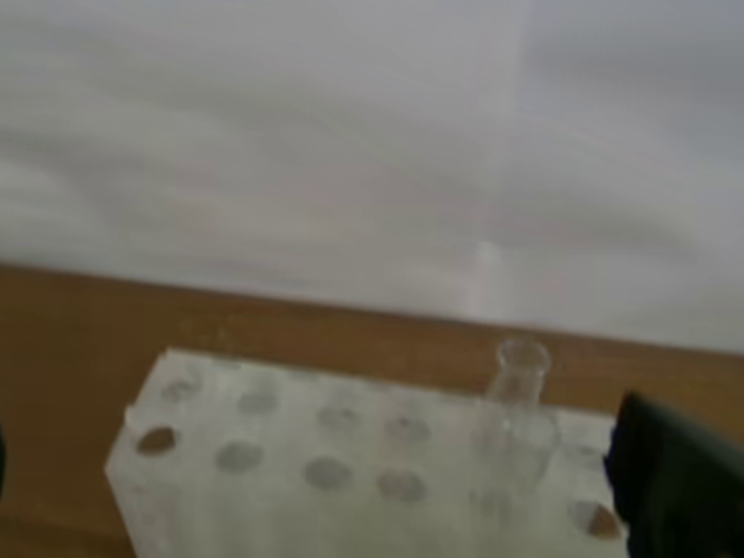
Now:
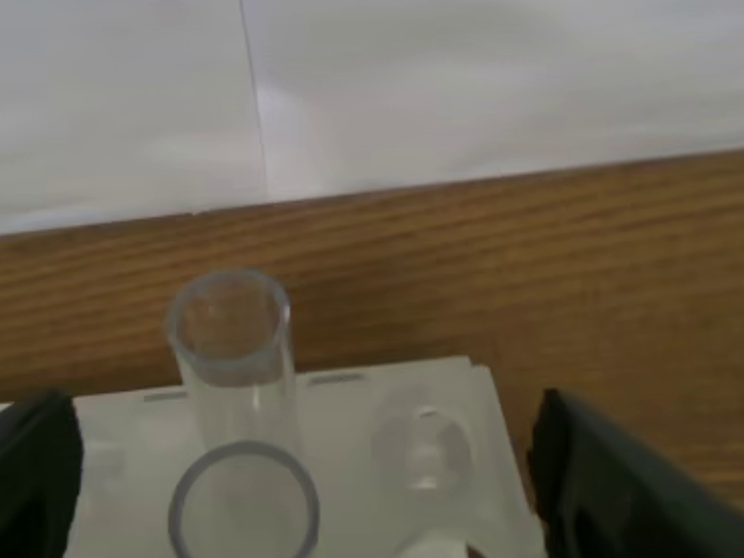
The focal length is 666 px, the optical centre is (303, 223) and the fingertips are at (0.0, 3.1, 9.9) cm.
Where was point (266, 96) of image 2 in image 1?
[483, 250]
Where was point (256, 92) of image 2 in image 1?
[477, 246]
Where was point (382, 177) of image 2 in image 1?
[548, 320]
